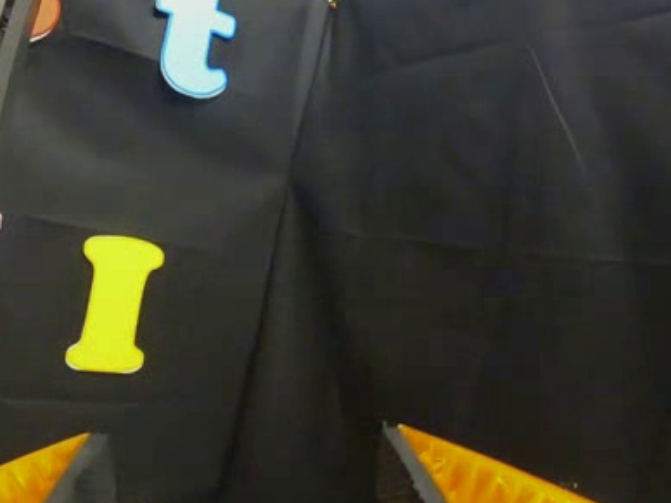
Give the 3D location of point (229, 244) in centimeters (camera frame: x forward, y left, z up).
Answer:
(118.2, 22.9, 1.5)

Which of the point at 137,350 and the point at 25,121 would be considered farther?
the point at 137,350

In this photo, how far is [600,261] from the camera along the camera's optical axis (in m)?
0.664

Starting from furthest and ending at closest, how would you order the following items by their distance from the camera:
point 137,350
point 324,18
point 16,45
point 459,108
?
1. point 324,18
2. point 137,350
3. point 459,108
4. point 16,45

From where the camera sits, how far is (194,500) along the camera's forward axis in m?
1.215

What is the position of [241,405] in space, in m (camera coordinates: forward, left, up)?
(1.269, 0.211, -0.422)

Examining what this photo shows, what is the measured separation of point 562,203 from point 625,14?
32.2cm

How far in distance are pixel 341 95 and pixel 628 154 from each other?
0.686 m

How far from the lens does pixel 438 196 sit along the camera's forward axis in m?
0.906

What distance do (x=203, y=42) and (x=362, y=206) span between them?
51.5cm

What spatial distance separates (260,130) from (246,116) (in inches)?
1.97

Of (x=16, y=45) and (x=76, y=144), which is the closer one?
(x=16, y=45)

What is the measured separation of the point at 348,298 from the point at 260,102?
536 millimetres

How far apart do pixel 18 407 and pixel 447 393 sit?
2.504ft

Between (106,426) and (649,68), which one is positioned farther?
(106,426)

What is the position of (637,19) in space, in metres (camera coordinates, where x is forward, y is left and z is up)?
(0.636, -0.444, 0.343)

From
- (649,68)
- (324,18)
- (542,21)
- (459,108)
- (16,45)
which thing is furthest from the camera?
(324,18)

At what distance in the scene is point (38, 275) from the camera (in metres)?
0.890

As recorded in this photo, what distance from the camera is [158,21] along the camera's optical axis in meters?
0.991

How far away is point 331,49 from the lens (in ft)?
4.045

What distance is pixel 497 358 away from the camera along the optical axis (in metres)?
0.766

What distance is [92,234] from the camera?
957mm

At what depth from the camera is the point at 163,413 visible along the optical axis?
1.123 meters
